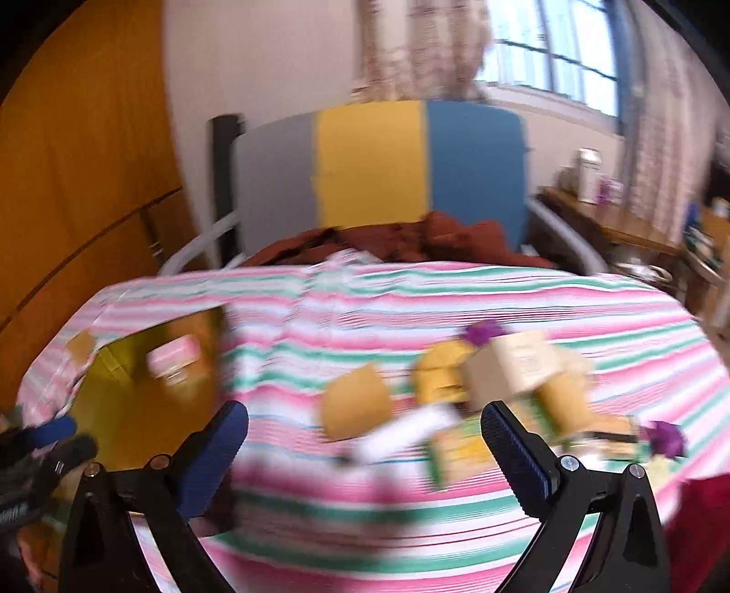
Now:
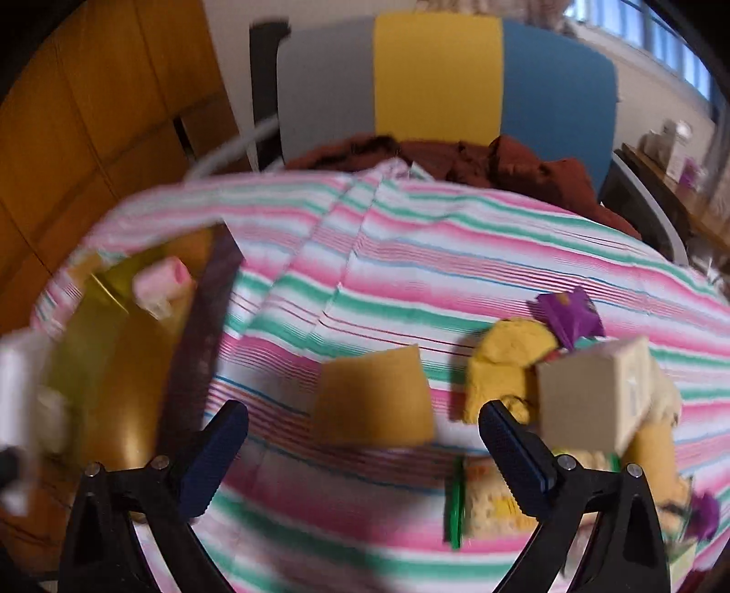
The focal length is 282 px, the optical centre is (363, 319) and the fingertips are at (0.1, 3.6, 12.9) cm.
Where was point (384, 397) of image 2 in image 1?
[365, 403]
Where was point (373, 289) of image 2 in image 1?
[346, 346]
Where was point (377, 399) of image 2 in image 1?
[361, 404]
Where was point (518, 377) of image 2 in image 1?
[448, 374]
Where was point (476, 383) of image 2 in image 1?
[422, 384]
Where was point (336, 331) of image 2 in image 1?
[324, 375]
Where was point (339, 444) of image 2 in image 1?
[339, 440]
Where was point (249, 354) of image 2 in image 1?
[262, 396]
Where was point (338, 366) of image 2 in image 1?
[330, 393]
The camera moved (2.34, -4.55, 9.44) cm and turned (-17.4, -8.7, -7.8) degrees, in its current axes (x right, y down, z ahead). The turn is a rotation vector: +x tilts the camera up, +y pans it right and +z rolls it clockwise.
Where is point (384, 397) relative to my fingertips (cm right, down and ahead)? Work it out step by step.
Match in image 1: (365, 403)
Lens distortion: small
With the camera's turn undone = (365, 403) rotated by (17.4, 8.7, 7.8) degrees = (402, 318)
Parallax in y = 318 - 397 = -79 px
Pixels from centre = 318 - 319 = -1 px
Depth = (focal length × move down - pixels from centre × move ahead) / parallax = (282 × (-4.55) - (-1) × 9.44) / (-79) = (-1283.1 - (-9.44)) / (-79) = -1273.66 / (-79) = 16.1 cm
Right of the camera = (x - centre x) × depth / focal length = (384 - 363) × 16.1 / 282 = 1.2 cm
Down from the camera = (y - centre y) × depth / focal length = (397 - 319) × 16.1 / 282 = 4.5 cm
From the fingertips = (right, down, depth) - fingertips = (1.2, 4.5, 16.1) - (0.1, 3.6, 12.9) = (1.1, 0.9, 3.2) cm
Would closing now pinch that exact spot? no
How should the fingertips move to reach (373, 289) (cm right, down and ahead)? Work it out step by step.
Match in image 1: (346, 346)
Lens distortion: small
With the camera's turn undone = (346, 346) rotated by (17.4, 8.7, 7.8) degrees = (392, 260)
Parallax in y = 260 - 289 = -29 px
Pixels from centre = 260 - 319 = -59 px
Depth = (focal length × move down - pixels from centre × move ahead) / parallax = (282 × (-4.55) - (-59) × 9.44) / (-29) = (-1283.1 - (-556.96)) / (-29) = -726.14 / (-29) = 25.0 cm
Right of the camera = (x - centre x) × depth / focal length = (373 - 363) × 25.0 / 282 = 0.9 cm
Down from the camera = (y - centre y) × depth / focal length = (289 - 319) × 25.0 / 282 = -2.7 cm
From the fingertips = (right, down, depth) - fingertips = (0.9, -2.7, 25.0) - (0.1, 3.6, 12.9) = (0.8, -6.3, 12.1) cm
Would closing now pinch that exact spot? no
